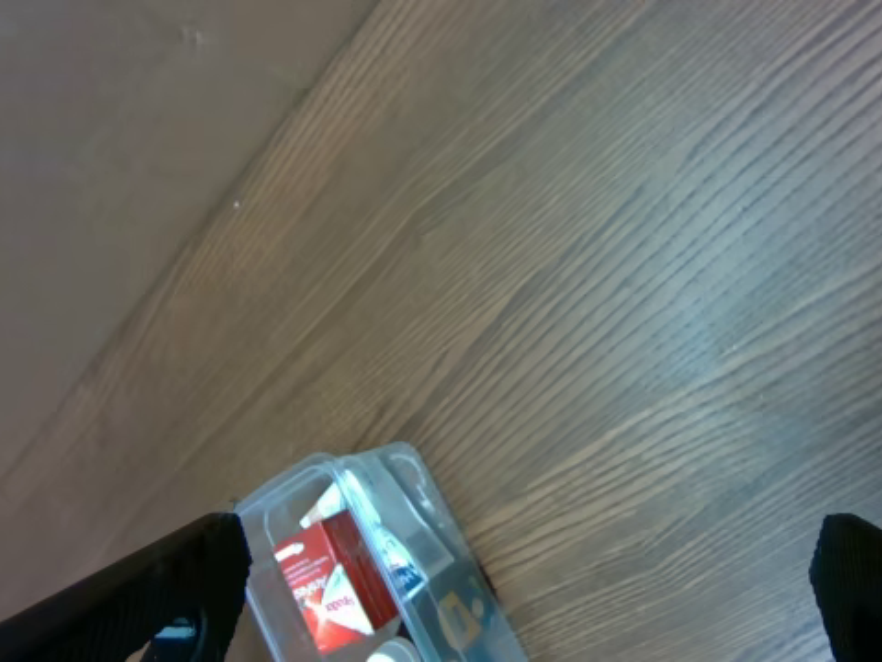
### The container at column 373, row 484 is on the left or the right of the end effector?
left

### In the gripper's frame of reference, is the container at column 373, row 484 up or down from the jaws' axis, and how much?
225 millimetres down

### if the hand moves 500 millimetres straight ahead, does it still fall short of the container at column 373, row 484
no

